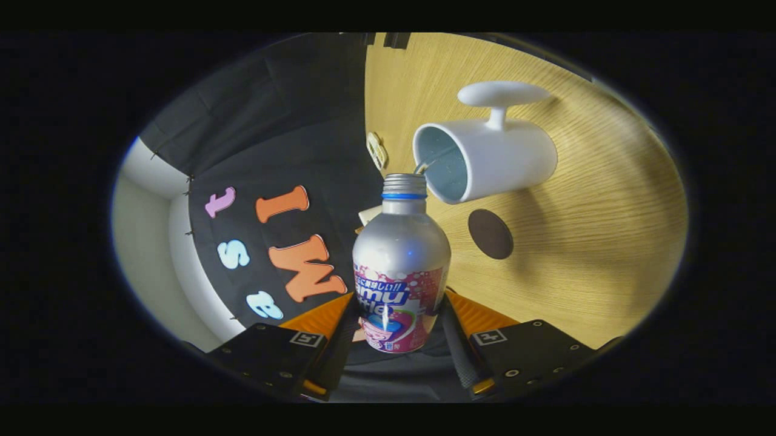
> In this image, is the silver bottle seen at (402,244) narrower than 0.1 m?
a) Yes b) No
a) Yes
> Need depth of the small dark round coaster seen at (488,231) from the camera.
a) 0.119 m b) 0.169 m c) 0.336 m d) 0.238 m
d) 0.238 m
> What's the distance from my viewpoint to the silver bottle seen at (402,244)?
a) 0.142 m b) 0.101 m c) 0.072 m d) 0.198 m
b) 0.101 m
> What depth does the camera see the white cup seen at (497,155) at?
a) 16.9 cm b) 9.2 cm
b) 9.2 cm
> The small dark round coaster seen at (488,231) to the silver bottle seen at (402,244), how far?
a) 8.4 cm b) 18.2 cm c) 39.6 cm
b) 18.2 cm
